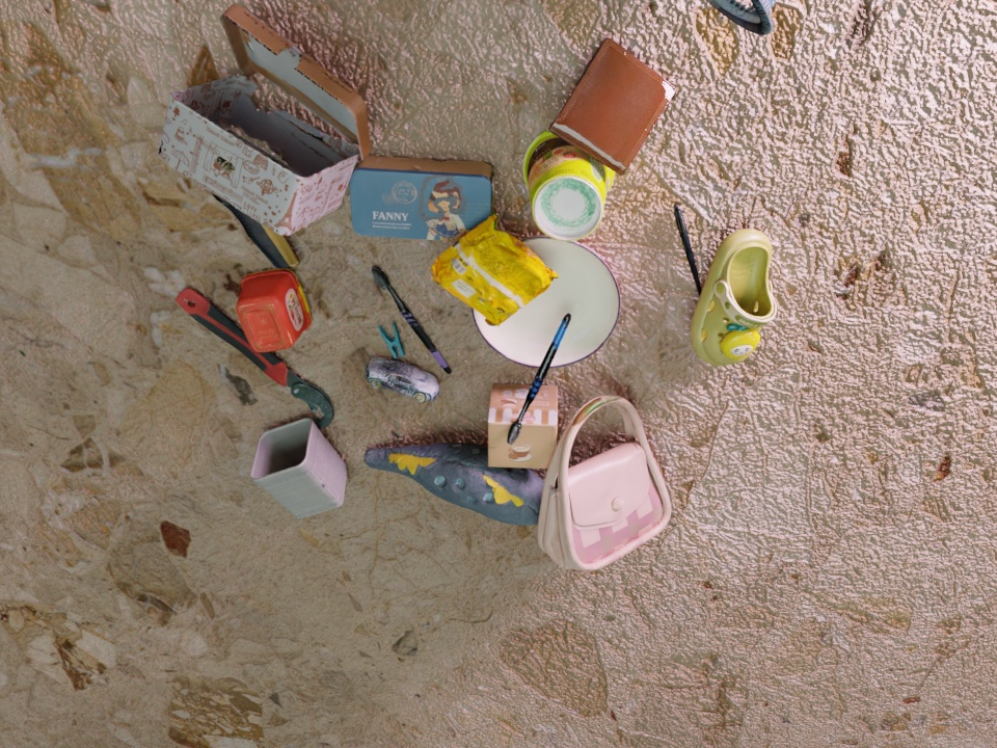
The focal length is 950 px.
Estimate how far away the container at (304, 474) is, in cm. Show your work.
Endpoints: (301, 418), (301, 518)
Real size: about 14.2 cm
Size in pixels = 518 - 418 = 100 px
Distance from the camera = focal length * real size / size in pixels = 950 * 14.2 / 100 = 134.9 cm
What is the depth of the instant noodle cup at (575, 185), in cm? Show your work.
Endpoints: (552, 131), (552, 238)
Real size: about 12.3 cm
Size in pixels = 238 - 131 = 107 px
Distance from the camera = focal length * real size / size in pixels = 950 * 12.3 / 107 = 109.2 cm
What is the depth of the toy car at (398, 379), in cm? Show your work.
Endpoints: (366, 366), (439, 389)
Real size: about 10.4 cm
Size in pixels = sqrt((439 - 366)^2 + (389 - 366)^2) = 77 px
Distance from the camera = focal length * real size / size in pixels = 950 * 10.4 / 77 = 128.3 cm
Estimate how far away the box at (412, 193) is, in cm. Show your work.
Endpoints: (349, 195), (492, 202)
Real size: about 17.2 cm
Size in pixels = sqrt((492 - 349)^2 + (202 - 195)^2) = 143 px
Distance from the camera = focal length * real size / size in pixels = 950 * 17.2 / 143 = 114.3 cm
